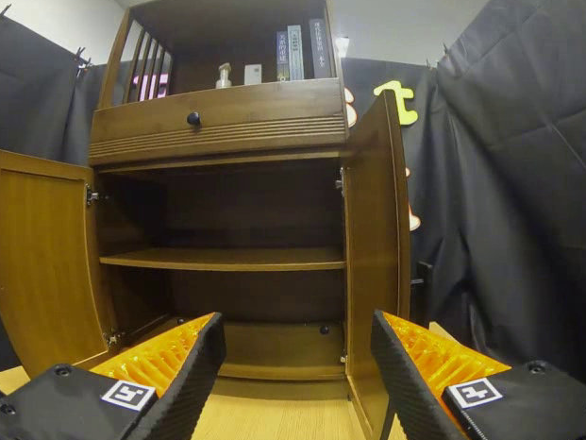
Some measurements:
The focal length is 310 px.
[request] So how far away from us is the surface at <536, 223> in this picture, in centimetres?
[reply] 71.3 centimetres.
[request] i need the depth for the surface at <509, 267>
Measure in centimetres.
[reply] 84.6 centimetres.
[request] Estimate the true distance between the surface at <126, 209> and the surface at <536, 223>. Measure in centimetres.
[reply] 117.1 centimetres.
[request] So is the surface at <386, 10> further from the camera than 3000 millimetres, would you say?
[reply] Nope.
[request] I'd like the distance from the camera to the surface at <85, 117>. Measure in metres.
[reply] 1.115 metres.
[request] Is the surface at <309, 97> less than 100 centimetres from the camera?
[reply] Yep.
